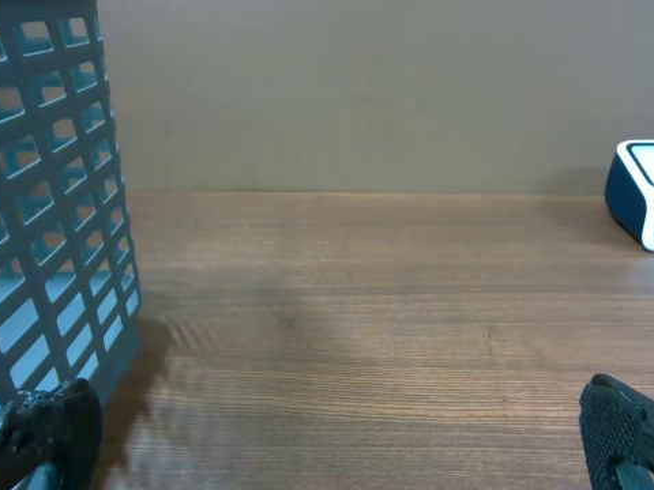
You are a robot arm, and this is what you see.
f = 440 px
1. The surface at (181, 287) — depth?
17.4 in
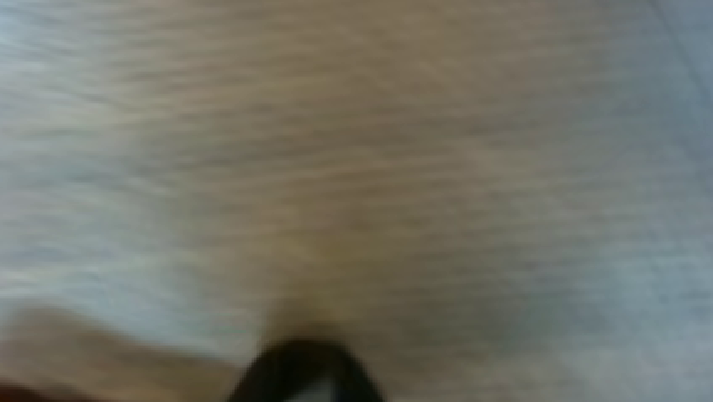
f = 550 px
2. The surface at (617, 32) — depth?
3.1 in
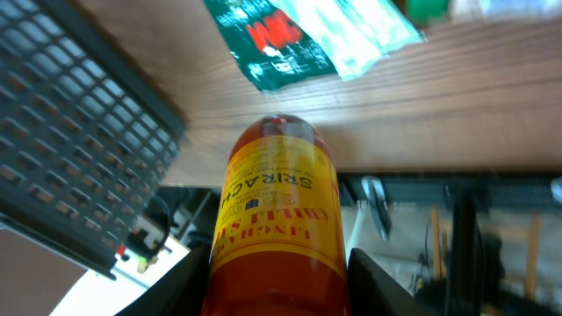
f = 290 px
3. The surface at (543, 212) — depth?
12.5 in
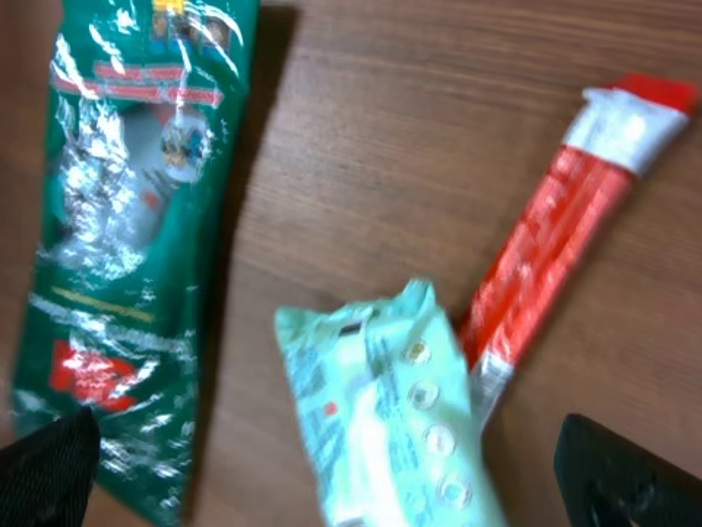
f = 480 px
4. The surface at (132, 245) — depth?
9.7 in
